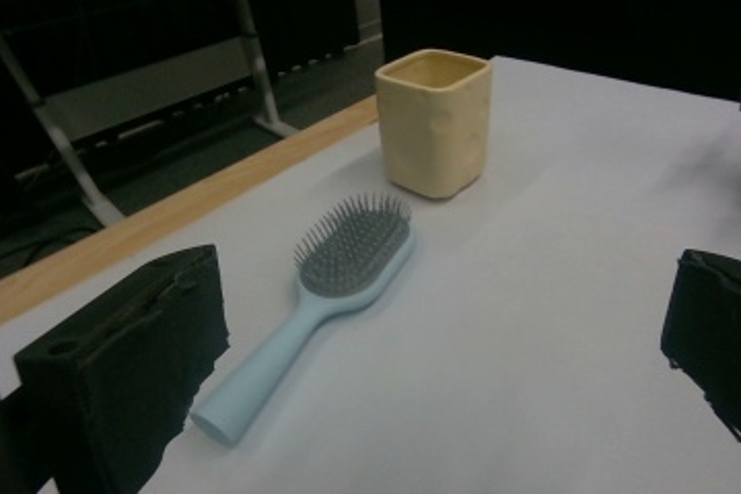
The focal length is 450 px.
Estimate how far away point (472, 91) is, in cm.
37.3
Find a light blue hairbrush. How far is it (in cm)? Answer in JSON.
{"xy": [332, 283], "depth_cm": 32.0}
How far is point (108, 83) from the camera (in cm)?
146.6
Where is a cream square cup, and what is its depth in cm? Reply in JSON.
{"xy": [433, 124], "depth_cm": 37.1}
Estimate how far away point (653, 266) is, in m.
0.35
